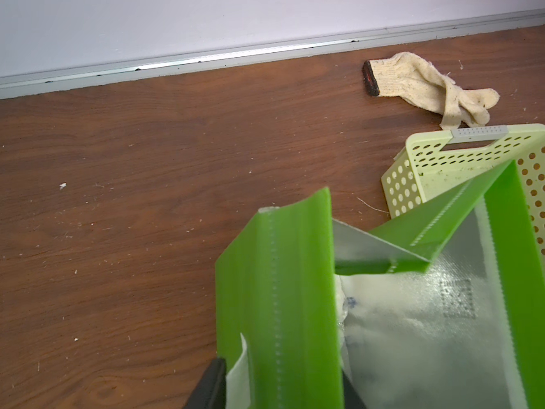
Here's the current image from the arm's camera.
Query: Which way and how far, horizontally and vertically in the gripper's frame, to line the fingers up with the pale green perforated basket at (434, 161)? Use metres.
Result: right: 0.232m, down: 0.035m
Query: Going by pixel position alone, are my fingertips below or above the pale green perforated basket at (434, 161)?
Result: below
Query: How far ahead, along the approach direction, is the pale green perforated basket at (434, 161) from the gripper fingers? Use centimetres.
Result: 30.7cm
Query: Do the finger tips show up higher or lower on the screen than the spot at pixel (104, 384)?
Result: higher
